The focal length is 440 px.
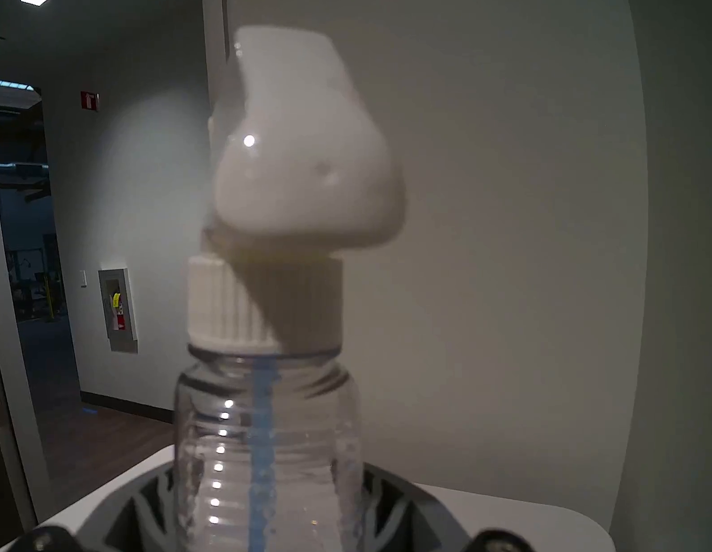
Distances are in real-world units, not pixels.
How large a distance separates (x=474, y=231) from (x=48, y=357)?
179.43 inches

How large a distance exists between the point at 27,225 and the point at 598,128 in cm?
444.7

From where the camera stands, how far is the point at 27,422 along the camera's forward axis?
3.407 ft

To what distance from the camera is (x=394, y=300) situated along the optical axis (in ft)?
1.597

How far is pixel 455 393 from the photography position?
18.47 inches

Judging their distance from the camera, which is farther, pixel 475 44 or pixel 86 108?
pixel 86 108

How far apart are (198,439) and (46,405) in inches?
155.92

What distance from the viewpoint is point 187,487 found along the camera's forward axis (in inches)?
3.32

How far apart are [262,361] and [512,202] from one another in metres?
0.391

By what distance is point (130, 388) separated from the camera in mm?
2938

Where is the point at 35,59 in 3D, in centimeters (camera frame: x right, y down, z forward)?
(-212.0, -155.6, 257.7)

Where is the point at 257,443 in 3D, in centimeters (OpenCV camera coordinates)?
(-2.0, 3.5, 8.5)

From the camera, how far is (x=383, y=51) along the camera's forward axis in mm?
465

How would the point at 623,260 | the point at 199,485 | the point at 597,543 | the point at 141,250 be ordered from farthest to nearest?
1. the point at 141,250
2. the point at 623,260
3. the point at 597,543
4. the point at 199,485

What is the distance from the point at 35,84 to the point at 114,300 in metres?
1.808

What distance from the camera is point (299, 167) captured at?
8.0 centimetres

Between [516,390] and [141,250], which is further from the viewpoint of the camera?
[141,250]

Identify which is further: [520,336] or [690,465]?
[520,336]

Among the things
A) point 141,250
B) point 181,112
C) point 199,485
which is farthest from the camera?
point 141,250

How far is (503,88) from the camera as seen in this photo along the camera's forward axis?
42.6 centimetres

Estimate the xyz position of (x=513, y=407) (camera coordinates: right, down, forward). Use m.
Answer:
(0.163, 0.131, 0.448)

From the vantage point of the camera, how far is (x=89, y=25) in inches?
93.10

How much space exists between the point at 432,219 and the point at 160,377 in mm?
2803
